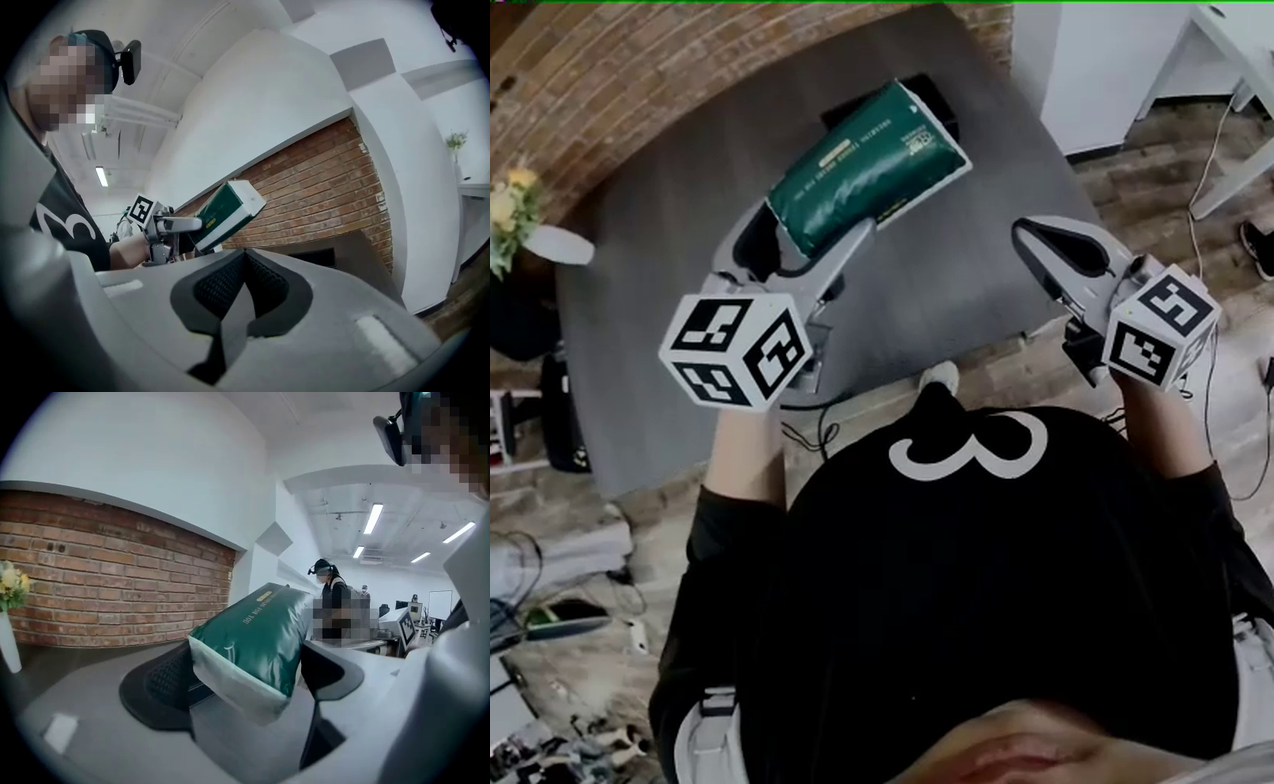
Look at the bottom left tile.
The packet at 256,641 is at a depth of 4 inches.
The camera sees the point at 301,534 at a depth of 76 inches.
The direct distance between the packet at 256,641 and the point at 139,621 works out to 27 inches.
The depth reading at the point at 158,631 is 22 inches.
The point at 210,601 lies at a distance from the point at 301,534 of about 79 inches.
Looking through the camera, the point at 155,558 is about 21 inches away.
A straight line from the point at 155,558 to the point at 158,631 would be 16 inches long.
